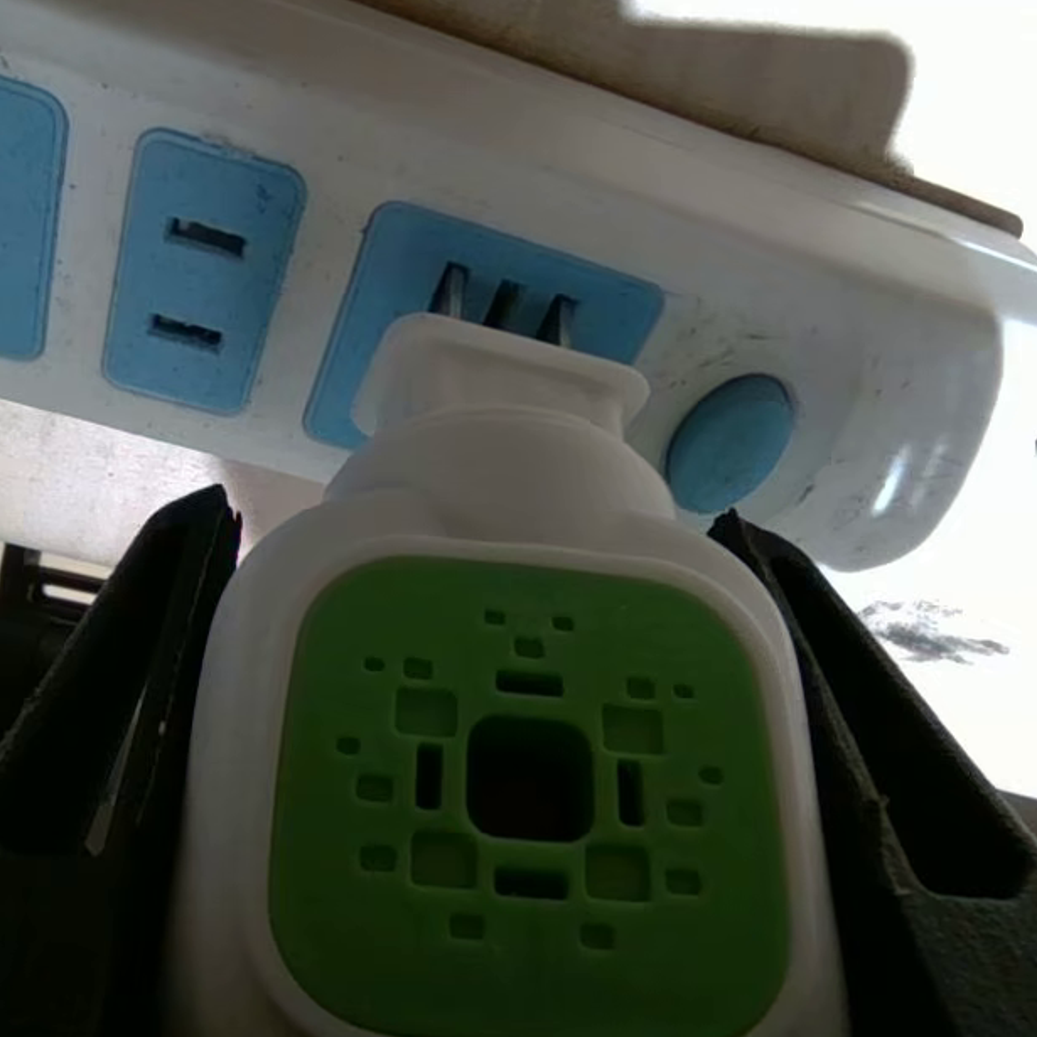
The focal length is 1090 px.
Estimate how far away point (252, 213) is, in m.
0.129
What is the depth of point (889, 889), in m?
0.078
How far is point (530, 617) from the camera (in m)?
0.086
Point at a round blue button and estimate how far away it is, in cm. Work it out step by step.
Location: (729, 444)
Endpoints: (696, 405), (761, 481)
Size in the image = √((761 − 696)² + (481 − 405)²) = 100 px
Physical size ≈ 1.4 cm
Distance from the camera = focal length × physical size / size in the image = 1090 × 1.4 / 100 = 15.3 cm
